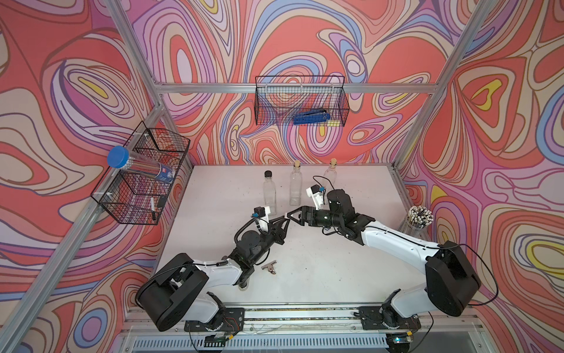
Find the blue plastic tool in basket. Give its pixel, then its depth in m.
(318, 116), 0.916 m
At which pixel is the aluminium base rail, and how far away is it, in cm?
(329, 317), 76.4 cm
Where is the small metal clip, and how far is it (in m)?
(269, 266), 0.870 m
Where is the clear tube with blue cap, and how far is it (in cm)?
(119, 156), 63.3 cm
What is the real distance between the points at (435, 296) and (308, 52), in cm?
88.4
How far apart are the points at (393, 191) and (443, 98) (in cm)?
46.4
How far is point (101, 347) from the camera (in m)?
0.66
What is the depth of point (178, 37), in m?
0.78
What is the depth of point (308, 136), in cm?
113.7
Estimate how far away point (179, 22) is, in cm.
75.4
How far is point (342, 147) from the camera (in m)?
1.18
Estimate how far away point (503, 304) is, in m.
0.66
